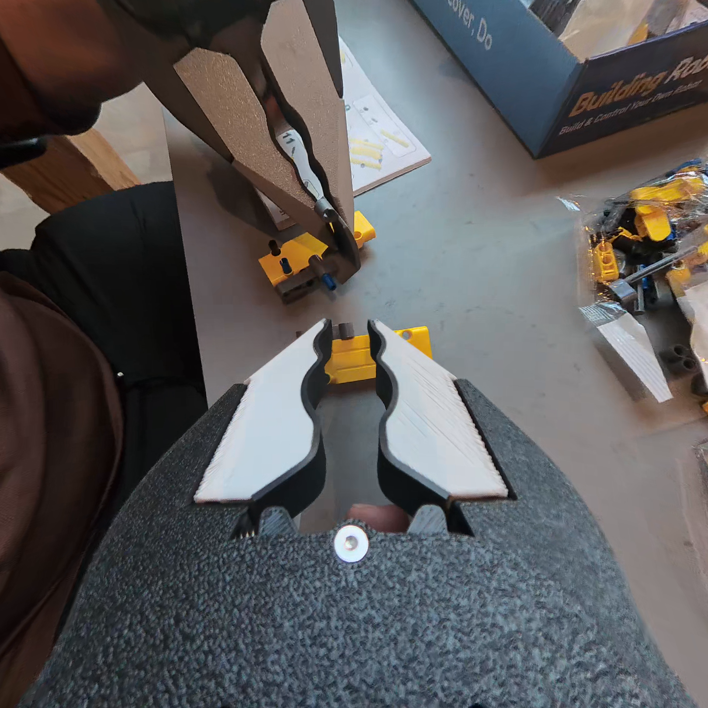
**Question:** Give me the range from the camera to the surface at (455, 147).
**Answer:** 224 millimetres.

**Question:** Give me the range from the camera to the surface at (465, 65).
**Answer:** 246 millimetres.

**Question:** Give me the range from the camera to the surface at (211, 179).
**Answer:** 225 millimetres.

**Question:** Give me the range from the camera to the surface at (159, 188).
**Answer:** 370 millimetres.

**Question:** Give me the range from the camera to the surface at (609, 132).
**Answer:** 217 millimetres.

